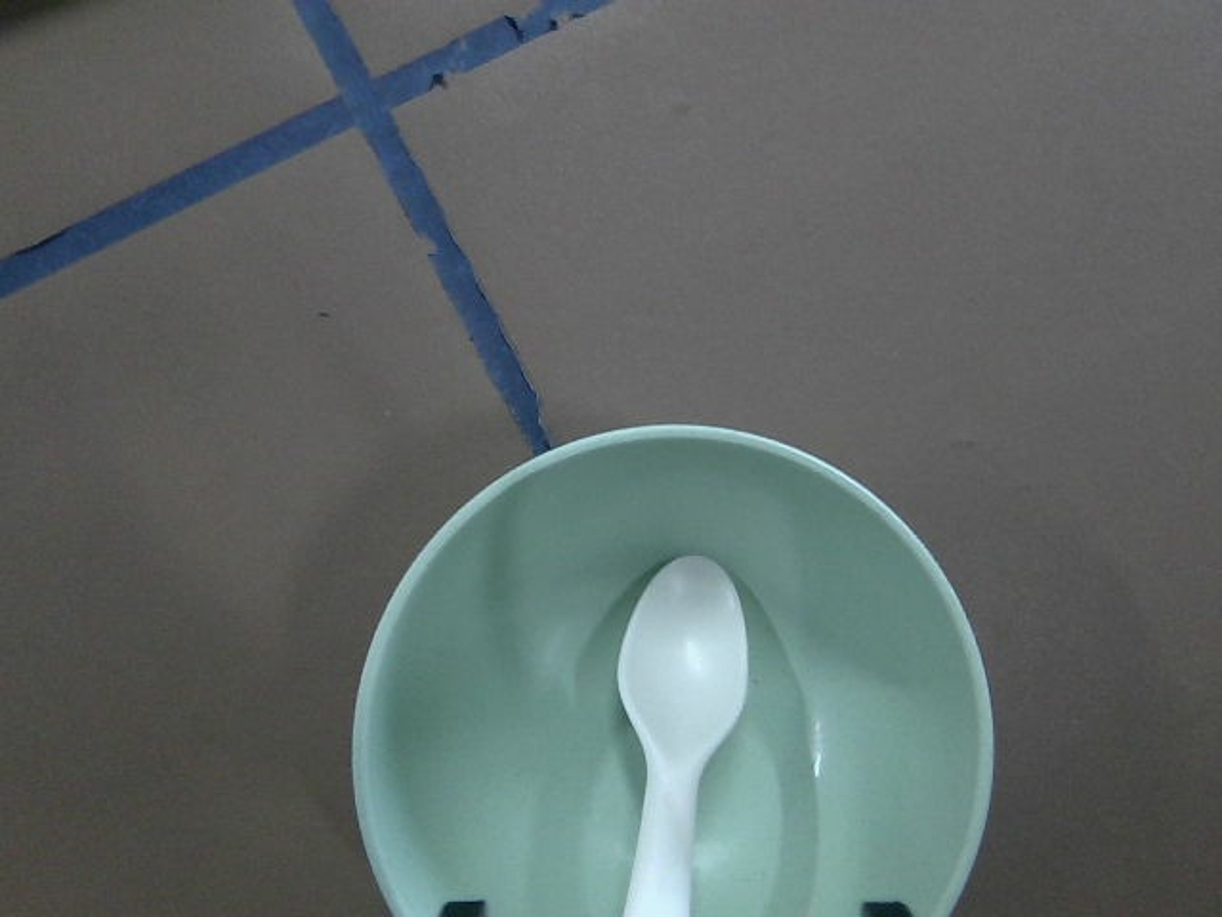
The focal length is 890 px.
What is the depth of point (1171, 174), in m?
0.260
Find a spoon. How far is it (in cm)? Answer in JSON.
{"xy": [682, 660], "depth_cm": 22.9}
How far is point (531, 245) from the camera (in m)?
0.249
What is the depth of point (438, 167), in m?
0.249
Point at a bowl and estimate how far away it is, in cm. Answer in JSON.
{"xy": [449, 648], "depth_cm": 20.7}
